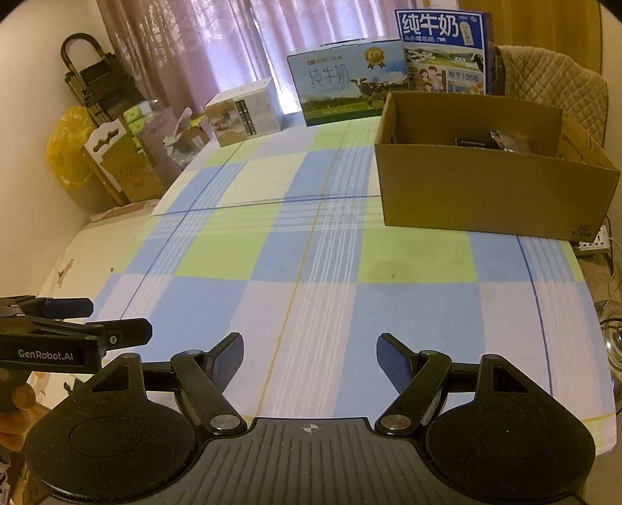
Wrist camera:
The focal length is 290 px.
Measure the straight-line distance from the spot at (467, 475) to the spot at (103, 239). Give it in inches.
approx. 63.0 in
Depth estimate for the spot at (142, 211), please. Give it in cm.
approx. 123.5 cm
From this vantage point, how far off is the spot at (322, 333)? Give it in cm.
approx. 31.2 cm
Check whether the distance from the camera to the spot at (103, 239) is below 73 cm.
no
